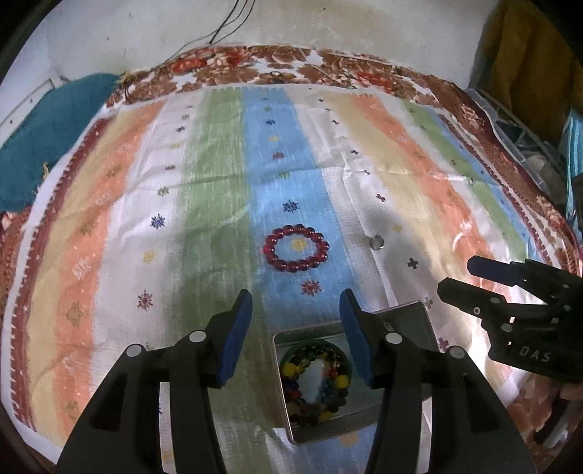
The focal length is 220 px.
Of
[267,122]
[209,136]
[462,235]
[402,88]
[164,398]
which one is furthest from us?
[402,88]

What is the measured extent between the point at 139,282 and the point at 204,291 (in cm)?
8.6

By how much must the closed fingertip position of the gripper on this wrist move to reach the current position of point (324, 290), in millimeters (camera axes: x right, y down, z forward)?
(32, 21, 115)

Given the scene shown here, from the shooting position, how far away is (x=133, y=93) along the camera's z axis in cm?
47.5

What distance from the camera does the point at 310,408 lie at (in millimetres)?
169

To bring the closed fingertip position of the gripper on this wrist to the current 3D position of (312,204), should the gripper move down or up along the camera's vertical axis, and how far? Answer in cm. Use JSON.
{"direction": "up", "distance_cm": 8.6}

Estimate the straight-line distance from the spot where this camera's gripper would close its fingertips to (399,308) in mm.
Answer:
108

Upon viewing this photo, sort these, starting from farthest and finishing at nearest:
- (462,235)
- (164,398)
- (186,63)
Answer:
(186,63) → (462,235) → (164,398)

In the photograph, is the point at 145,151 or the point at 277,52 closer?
the point at 145,151

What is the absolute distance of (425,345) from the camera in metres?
0.167

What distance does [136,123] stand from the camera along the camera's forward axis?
39.1 cm

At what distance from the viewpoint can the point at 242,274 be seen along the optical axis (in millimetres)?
244

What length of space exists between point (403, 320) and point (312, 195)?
0.206 metres

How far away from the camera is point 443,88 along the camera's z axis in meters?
0.700

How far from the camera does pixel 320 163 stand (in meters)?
0.355

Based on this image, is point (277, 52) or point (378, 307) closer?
point (378, 307)

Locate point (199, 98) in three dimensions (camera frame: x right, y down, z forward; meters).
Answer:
(-0.250, -0.373, 0.461)

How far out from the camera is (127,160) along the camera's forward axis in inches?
12.62

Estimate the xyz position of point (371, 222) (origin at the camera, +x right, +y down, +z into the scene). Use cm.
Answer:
(10.6, -2.5, 30.0)

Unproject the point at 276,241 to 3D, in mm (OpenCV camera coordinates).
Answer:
(-23, 1, 273)

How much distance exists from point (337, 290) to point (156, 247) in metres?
0.228

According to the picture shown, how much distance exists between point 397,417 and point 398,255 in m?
0.262

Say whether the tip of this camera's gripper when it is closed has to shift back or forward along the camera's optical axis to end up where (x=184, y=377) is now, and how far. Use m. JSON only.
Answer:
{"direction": "back", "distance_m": 0.076}

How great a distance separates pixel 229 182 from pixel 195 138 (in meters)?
0.151

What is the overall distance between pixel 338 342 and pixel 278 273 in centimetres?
10.1

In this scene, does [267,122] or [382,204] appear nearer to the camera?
[382,204]

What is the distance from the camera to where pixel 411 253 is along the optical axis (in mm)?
278
